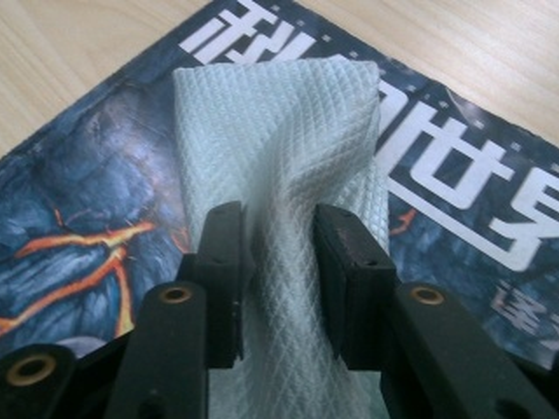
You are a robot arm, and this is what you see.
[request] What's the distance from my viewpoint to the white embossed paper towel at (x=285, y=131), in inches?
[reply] Roughly 4.0 in.
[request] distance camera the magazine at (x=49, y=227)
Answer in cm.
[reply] Roughly 11.4 cm.
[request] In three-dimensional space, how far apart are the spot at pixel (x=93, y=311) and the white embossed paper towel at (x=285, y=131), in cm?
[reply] Roughly 7.5 cm.
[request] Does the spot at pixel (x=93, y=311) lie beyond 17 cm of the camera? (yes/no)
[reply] No.
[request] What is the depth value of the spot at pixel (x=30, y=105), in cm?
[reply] Roughly 14.0 cm.
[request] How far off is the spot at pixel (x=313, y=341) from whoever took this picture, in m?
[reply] Roughly 0.080 m.
